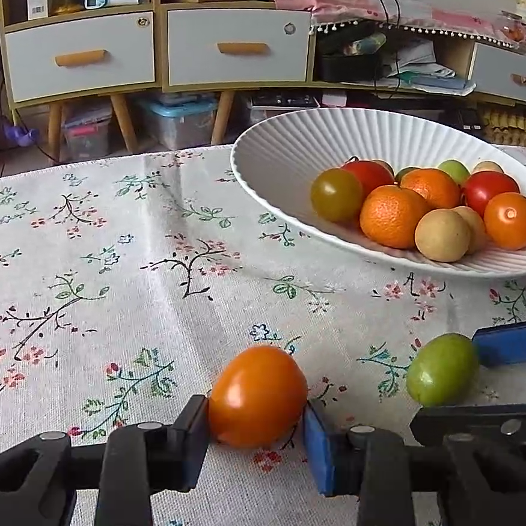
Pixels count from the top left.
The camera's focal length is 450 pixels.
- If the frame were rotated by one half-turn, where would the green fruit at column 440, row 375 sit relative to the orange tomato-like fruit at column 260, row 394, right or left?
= left
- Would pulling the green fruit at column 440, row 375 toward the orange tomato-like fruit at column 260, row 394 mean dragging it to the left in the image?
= yes
